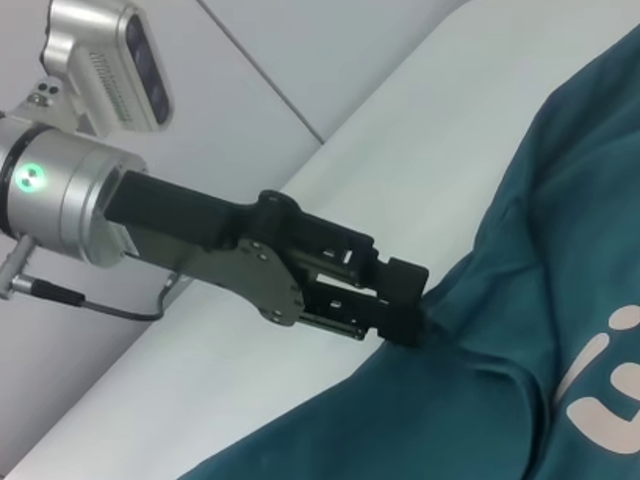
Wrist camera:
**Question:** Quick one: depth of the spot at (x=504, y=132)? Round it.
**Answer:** Around 61 cm.

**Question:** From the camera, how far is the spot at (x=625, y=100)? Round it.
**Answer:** Around 49 cm.

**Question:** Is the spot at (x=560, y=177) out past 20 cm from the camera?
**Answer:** Yes.

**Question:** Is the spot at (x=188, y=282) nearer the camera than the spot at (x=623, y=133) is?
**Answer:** No.

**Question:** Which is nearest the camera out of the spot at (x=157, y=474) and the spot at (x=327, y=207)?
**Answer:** The spot at (x=157, y=474).

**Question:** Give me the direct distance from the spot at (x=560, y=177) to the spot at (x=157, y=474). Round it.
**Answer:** Around 31 cm.

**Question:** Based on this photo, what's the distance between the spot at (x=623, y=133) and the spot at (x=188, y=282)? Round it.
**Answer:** Around 47 cm.

